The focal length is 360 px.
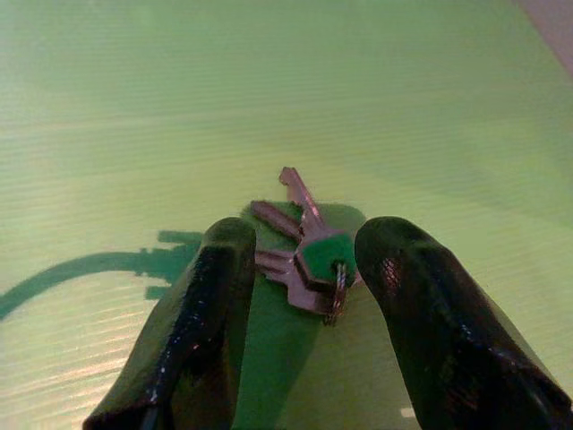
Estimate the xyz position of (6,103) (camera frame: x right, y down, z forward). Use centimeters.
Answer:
(-10.6, -4.2, 13.6)

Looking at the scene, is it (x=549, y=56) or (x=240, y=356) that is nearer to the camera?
(x=240, y=356)

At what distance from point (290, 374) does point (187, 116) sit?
10.3 centimetres

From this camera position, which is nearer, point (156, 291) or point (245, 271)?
point (245, 271)

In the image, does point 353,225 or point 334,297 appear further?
point 353,225

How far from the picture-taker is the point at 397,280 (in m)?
0.080

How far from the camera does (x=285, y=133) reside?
149 mm

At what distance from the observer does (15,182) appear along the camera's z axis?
0.122 metres

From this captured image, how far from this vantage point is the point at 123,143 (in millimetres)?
135

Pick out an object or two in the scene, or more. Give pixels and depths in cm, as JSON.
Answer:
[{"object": "green tabletop", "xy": [269, 80], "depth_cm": 16.0}]

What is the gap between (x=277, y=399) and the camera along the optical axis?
10.0cm

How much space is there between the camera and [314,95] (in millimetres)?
161

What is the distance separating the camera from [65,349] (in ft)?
0.335

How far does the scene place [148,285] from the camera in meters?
0.114

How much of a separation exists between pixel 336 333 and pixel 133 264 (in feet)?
0.223

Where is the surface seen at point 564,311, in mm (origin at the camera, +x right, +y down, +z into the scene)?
(104, 37, 134)

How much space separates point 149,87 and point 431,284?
13.4cm

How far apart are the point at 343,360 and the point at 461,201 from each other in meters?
0.085
